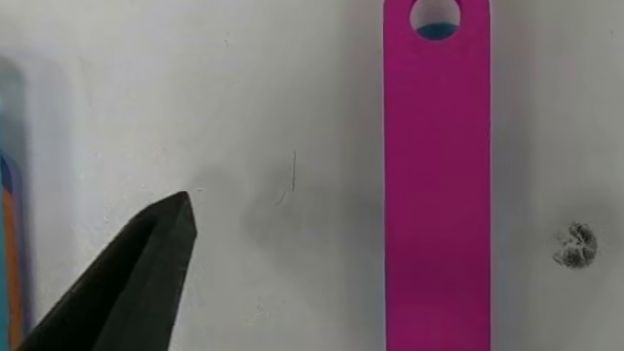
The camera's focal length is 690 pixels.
- Under 6 centimetres from the camera, point (580, 285)? True or false?
- false
- What's the distance from my viewpoint to the pink bar at (438, 274)? Use a full sentence.
- The depth of the pink bar at (438, 274) is 12.0 centimetres.
- Need depth of point (182, 350) from the camera. Use a full sentence.
- Point (182, 350) is at a depth of 14.1 centimetres.
